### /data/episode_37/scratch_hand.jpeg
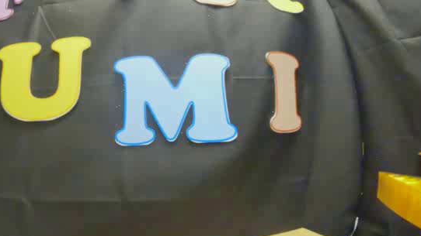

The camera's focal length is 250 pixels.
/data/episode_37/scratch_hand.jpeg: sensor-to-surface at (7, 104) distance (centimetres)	53
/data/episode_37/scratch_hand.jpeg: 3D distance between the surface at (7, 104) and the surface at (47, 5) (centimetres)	40
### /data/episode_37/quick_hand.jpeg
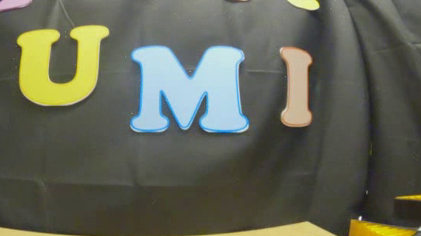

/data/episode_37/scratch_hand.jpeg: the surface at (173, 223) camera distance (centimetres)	65
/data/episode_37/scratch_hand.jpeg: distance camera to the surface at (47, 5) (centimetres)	61
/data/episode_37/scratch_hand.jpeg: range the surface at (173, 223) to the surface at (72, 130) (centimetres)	42
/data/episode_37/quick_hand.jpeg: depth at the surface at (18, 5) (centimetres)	58
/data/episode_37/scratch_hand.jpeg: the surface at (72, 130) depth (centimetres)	60
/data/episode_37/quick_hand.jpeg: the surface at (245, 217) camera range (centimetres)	74
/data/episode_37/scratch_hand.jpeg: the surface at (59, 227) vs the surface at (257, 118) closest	surface at (59, 227)
